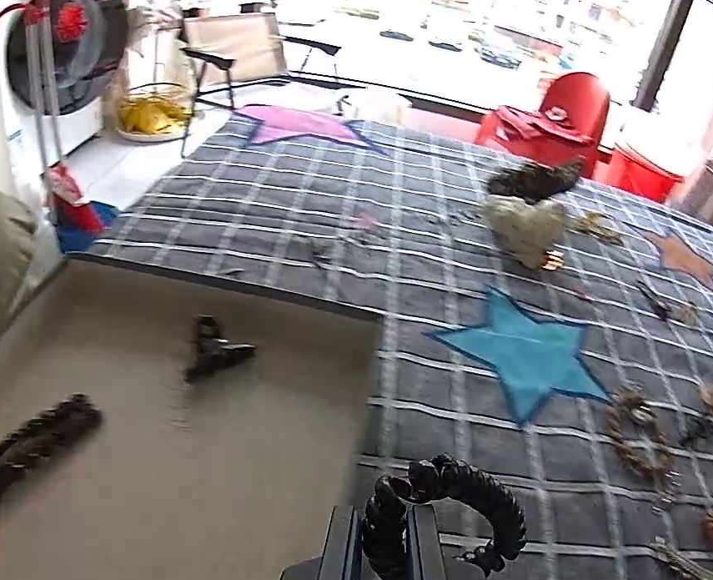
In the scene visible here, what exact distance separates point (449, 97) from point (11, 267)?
202.9 centimetres

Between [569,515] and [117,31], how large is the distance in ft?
6.262

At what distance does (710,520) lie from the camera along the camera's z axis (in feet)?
0.753

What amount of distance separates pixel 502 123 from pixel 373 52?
2.366 ft

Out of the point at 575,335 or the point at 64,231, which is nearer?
the point at 575,335

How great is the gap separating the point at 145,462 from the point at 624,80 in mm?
2401

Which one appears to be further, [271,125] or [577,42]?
[577,42]

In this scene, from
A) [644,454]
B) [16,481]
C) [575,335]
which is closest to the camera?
[16,481]

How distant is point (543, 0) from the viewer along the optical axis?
6.025 feet

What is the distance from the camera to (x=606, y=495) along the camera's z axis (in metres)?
0.247

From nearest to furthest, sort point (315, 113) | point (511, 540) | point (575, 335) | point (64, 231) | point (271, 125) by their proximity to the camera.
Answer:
point (511, 540) → point (575, 335) → point (271, 125) → point (315, 113) → point (64, 231)

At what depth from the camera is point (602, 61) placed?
1.936m

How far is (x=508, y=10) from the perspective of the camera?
1894 mm

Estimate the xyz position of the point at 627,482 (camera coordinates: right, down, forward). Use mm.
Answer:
(159, 107, 256)

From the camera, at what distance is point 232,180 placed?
46.9 cm

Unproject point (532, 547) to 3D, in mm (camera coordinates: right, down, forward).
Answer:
(86, 123, 218)

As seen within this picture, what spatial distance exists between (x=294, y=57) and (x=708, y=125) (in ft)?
5.667

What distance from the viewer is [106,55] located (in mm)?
1553

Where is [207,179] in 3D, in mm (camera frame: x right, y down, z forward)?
(-138, -106, 463)

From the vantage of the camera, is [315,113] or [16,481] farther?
[315,113]

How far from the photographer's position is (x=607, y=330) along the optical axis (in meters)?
0.370

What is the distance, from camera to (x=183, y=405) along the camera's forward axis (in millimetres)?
253

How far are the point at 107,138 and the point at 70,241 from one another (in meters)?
0.873
